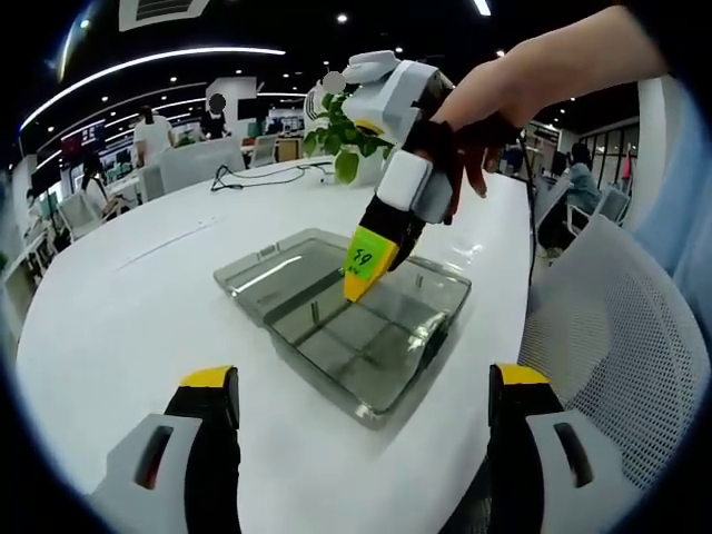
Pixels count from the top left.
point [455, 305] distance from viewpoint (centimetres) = 18.4
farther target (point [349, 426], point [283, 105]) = point [283, 105]
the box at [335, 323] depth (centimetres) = 22.5
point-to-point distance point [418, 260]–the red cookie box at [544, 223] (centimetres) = Red cookie box not visible
